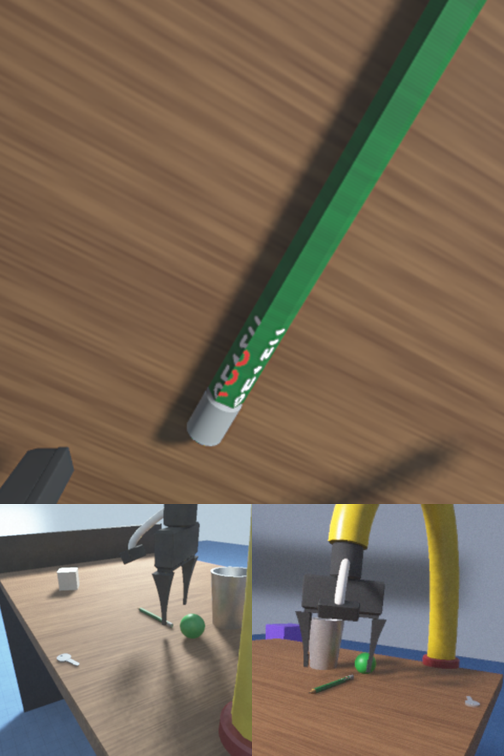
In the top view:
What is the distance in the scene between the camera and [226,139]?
0.12 m

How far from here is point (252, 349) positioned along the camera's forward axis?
0.12m

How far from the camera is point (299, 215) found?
0.12 m

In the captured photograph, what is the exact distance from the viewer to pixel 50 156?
11.9 cm

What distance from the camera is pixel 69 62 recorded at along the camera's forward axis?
11.3 cm

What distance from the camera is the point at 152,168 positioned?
0.389 ft

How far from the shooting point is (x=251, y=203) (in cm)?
11.9

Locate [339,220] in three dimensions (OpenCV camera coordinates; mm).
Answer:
(17, -6, 111)

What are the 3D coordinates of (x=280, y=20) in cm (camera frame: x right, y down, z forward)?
(0.5, -4.1, 10.6)

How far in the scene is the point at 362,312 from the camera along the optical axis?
0.414ft

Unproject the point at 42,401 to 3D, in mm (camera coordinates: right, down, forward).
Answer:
(-47, 34, 141)

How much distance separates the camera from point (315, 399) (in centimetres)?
13.5
